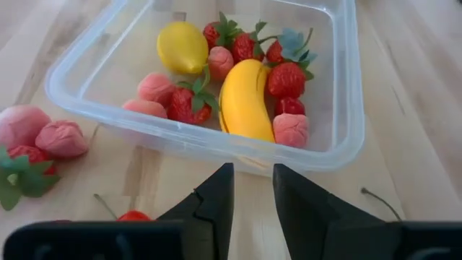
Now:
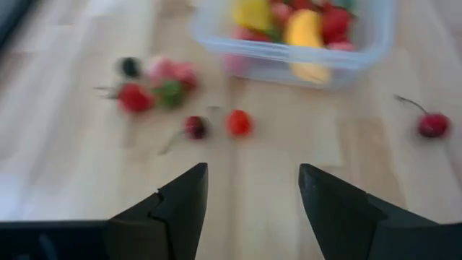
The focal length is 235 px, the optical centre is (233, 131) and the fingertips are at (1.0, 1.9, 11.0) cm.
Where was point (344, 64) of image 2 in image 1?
[298, 163]
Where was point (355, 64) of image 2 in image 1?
[315, 165]
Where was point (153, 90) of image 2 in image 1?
out of view
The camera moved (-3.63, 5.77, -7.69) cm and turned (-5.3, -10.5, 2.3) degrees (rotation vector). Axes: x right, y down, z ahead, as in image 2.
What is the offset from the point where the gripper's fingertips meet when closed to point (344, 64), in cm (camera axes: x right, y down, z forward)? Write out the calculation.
Match in image 1: (298, 163)
Lens distortion: small
With the camera's turn undone = (298, 163) rotated by (5.3, 10.5, -2.3) degrees = (348, 139)
Disparity in y = 139 - 64 = 75 px
Pixels from centre = 139 - 131 = 8 px
Depth = (focal length * move down - pixels from centre * move ahead) / disparity = (235 * 5.77 - 8 * (-7.69)) / 75 = (1355.95 - (-61.52)) / 75 = 1417.47 / 75 = 18.9 cm
Right of the camera: about 9.1 cm
Down from the camera: about -5.5 cm
Offset = (right, down, depth) - fingertips = (9.1, -5.5, 18.9) - (1.0, 1.9, 11.0) = (8.1, -7.4, 7.9) cm
Between the fingers? no
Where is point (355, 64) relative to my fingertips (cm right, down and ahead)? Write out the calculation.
Match in image 1: (315, 165)
Lens distortion: small
With the camera's turn undone = (315, 165) rotated by (5.3, 10.5, -2.3) degrees = (367, 140)
Disparity in y = 140 - 64 = 76 px
Pixels from centre = 140 - 131 = 9 px
Depth = (focal length * move down - pixels from centre * move ahead) / disparity = (235 * 5.77 - 9 * (-7.69)) / 76 = (1355.95 - (-69.21)) / 76 = 1425.16 / 76 = 18.8 cm
Right of the camera = (x - centre x) * depth / focal length = (355 - 233) * 18.8 / 235 = 9.8 cm
Down from the camera = (y - centre y) * depth / focal length = (64 - 131) * 18.8 / 235 = -5.4 cm
Offset = (right, down, depth) - fingertips = (9.8, -5.4, 18.8) - (1.0, 1.9, 11.0) = (8.8, -7.3, 7.8) cm
Between the fingers? no
